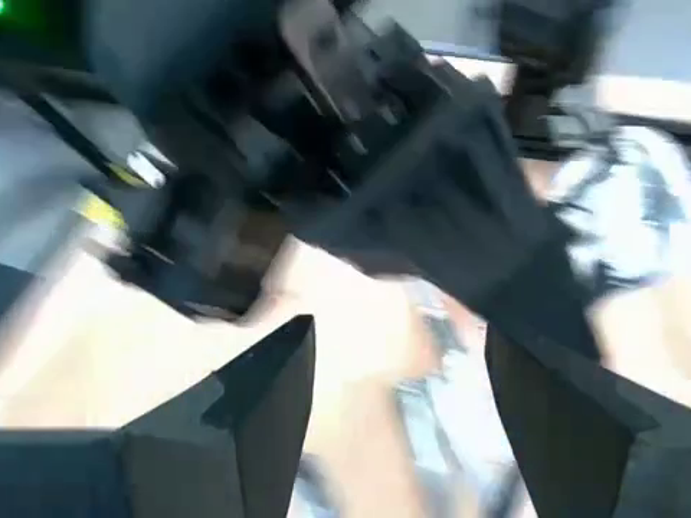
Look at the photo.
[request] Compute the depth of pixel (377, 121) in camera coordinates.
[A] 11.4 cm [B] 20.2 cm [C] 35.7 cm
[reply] A
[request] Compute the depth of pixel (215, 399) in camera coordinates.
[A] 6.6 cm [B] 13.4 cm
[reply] A
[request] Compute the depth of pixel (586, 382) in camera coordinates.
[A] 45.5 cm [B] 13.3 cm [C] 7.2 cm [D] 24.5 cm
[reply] C
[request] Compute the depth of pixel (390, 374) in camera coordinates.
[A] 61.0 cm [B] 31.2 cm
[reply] B
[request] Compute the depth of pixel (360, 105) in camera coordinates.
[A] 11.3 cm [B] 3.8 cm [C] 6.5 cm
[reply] A
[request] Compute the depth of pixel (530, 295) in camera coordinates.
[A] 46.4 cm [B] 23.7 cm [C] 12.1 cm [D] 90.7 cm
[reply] C
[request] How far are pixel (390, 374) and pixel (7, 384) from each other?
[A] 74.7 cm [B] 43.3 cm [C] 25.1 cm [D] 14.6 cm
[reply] C
